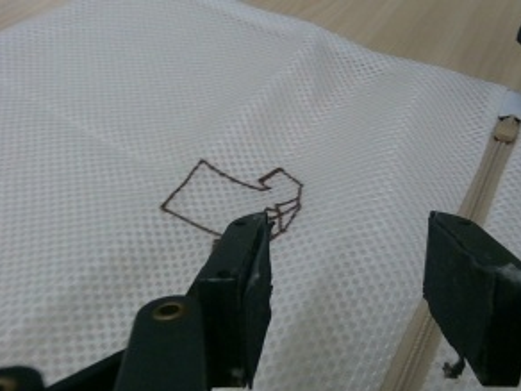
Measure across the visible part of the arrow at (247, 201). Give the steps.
Real size ~ 6.4 cm
Edge pixels: (171, 193), (301, 208)
Apparent size = sqrt((301 - 171)**2 + (208 - 193)**2) = 131 px
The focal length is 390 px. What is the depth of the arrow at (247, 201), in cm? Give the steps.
Depth = focal length * real size / apparent size = 390 * 6.4 / 131 = 19.1 cm
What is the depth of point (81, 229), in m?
0.176
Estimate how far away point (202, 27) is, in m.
0.274
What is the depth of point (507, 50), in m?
0.281
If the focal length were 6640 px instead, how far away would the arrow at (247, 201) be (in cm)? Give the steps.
Depth = focal length * real size / apparent size = 6640 * 6.4 / 131 = 324.4 cm
